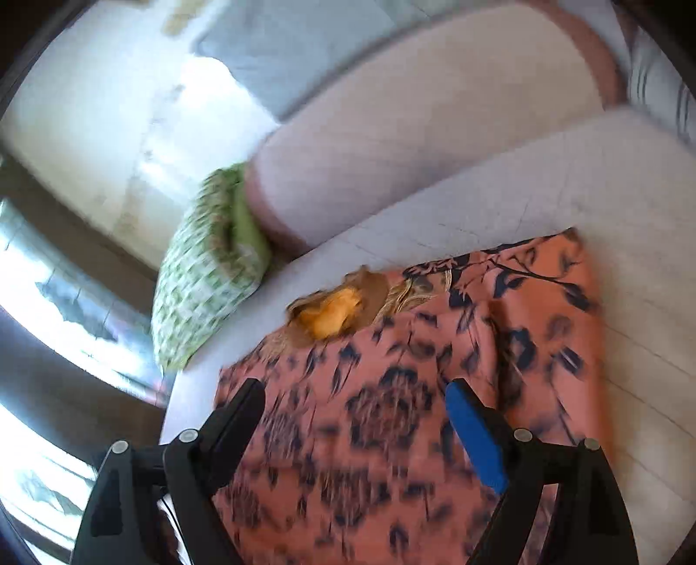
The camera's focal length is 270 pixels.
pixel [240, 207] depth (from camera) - 51.9 cm
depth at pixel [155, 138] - 59.2 cm
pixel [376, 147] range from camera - 36.0 cm
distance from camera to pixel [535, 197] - 20.2 cm
